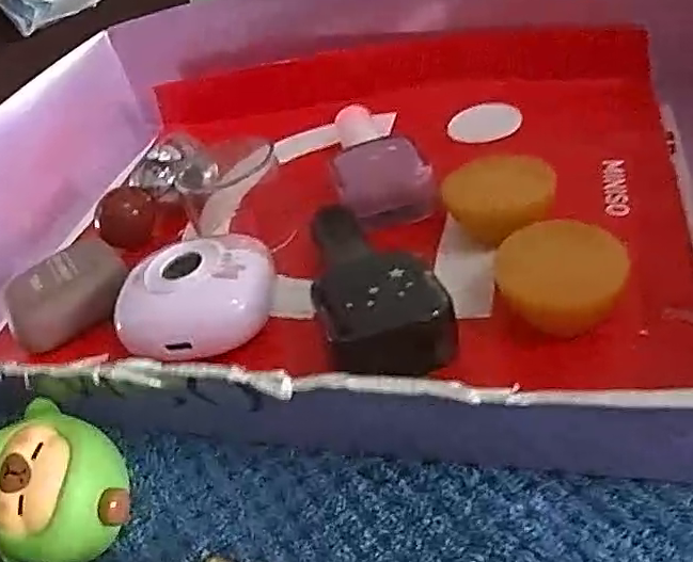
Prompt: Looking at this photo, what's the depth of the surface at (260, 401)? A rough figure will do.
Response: ~14 cm

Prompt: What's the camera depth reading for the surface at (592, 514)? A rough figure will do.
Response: ~13 cm

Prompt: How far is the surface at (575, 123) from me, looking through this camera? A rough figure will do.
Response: ~26 cm

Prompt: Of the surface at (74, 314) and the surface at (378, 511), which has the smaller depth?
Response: The surface at (378, 511)

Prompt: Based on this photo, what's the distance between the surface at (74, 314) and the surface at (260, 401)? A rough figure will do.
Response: ~11 cm

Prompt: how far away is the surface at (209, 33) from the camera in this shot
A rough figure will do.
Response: ~33 cm

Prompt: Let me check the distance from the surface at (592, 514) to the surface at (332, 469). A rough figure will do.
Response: ~6 cm

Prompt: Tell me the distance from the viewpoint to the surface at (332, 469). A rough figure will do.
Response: ~16 cm

